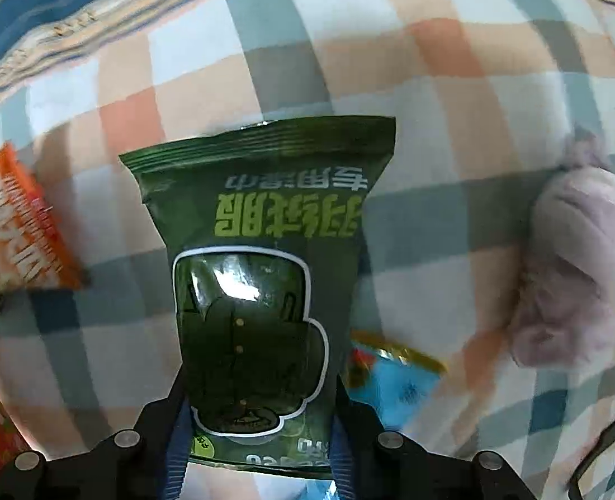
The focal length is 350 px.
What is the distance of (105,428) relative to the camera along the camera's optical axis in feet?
0.397

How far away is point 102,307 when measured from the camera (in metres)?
0.118

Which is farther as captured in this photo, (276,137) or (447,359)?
(447,359)

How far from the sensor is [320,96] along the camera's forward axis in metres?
0.111

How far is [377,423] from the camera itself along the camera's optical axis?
8.2 cm

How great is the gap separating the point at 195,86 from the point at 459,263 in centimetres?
11.4

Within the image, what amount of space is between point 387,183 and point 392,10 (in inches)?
2.74

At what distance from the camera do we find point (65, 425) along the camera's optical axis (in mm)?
119

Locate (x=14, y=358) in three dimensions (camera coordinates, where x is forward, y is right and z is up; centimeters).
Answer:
(11.5, -14.0, -4.9)

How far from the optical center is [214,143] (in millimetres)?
83

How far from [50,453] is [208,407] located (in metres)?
0.127

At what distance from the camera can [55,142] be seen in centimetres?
11.1

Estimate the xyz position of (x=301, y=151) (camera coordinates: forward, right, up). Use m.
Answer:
(0.083, -0.001, 0.024)

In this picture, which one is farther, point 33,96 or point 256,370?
point 33,96

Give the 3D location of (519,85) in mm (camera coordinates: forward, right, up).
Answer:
(104, 84, 65)

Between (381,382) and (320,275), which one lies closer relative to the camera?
(320,275)

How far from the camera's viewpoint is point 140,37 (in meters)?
0.109

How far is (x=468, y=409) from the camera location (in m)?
0.126

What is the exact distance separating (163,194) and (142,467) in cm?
6.8

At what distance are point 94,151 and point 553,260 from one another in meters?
0.180

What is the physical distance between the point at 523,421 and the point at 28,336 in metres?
0.243
